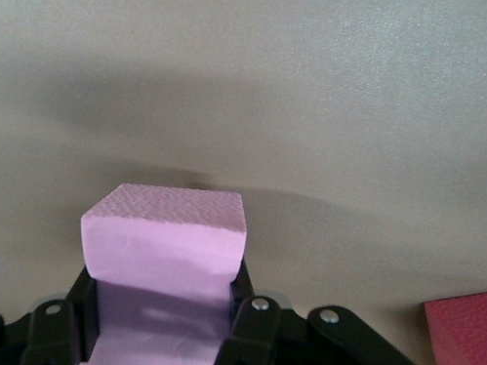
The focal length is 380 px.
Horizontal move in the image needed to bring the pink block located at (464, 324) to the small matte pink foam cube located at (171, 241): left.
the depth move for the small matte pink foam cube located at (171, 241) to reach the pink block located at (464, 324), relative to the camera, is farther
the on-screen vertical direction for getting the small matte pink foam cube located at (171, 241) to the pink block located at (464, 324) is down
